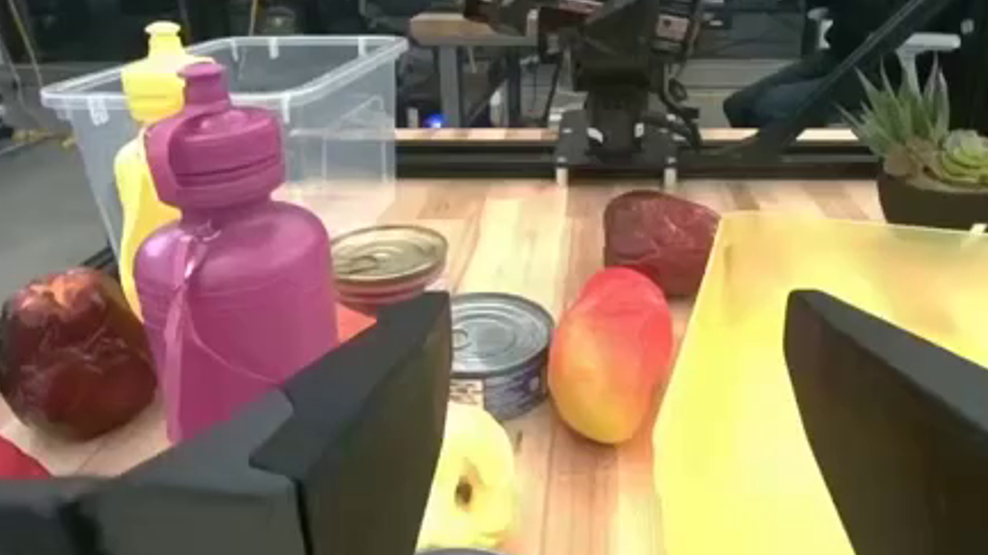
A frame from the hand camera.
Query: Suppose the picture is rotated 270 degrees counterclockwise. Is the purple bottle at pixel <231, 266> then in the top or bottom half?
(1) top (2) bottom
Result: 1
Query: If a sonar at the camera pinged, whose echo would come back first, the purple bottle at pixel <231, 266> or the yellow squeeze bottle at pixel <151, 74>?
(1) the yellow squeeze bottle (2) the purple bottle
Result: 2
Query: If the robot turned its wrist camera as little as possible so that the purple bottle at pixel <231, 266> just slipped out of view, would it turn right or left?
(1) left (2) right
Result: 2
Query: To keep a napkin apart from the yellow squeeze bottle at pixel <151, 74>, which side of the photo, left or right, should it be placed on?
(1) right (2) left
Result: 1
